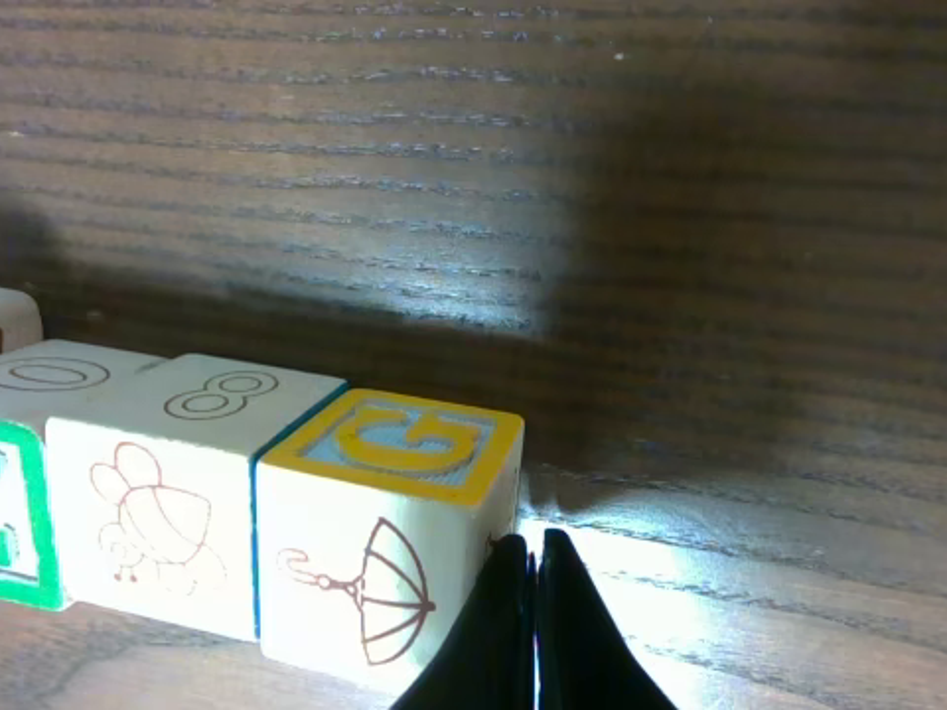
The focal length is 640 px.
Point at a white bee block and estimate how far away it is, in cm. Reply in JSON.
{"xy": [154, 454], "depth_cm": 8.3}
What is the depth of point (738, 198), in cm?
8.9
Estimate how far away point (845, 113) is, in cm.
8.3
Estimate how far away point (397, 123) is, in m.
0.095
